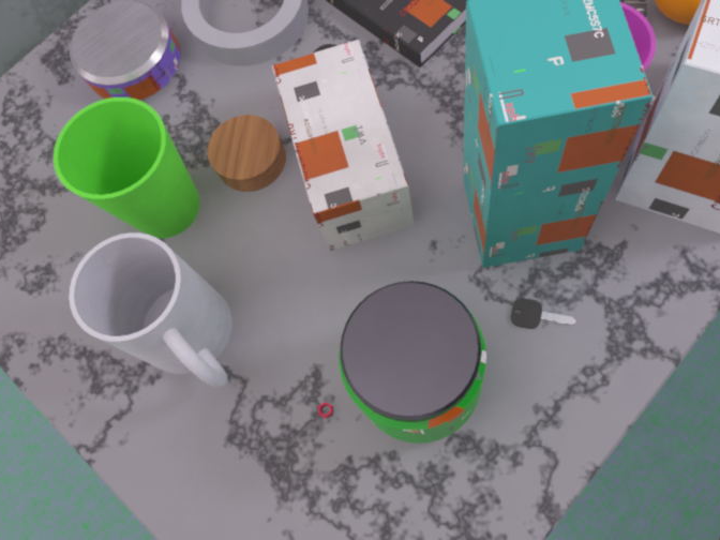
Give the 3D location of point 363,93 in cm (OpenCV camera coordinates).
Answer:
(0.3, -12.6, 48.6)

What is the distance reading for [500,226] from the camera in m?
0.431

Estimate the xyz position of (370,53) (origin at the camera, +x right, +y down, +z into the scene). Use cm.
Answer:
(0.9, -18.6, 58.0)

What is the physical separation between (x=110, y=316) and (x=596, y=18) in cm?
35.5

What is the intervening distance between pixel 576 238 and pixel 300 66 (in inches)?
9.30

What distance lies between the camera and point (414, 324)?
38.7 cm

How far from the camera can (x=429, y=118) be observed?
551 mm

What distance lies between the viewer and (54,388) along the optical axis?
51.6 cm

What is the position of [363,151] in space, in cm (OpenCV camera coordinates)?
(0.3, -8.2, 47.0)

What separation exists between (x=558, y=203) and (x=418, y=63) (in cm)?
21.6

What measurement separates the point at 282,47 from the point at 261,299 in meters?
0.224

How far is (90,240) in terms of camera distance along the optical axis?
554 mm

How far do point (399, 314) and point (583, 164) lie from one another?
13.3 cm

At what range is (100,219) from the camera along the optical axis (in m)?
0.560

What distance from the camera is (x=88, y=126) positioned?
488 mm

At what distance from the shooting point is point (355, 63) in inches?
19.52

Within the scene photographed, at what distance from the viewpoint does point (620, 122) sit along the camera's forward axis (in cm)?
32.9
